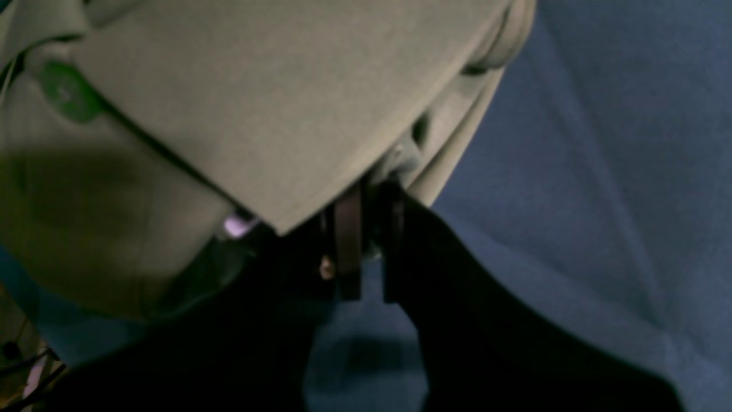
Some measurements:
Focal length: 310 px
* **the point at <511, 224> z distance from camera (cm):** 11
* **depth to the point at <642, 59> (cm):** 10
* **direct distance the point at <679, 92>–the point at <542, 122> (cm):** 4
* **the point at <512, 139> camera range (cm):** 11
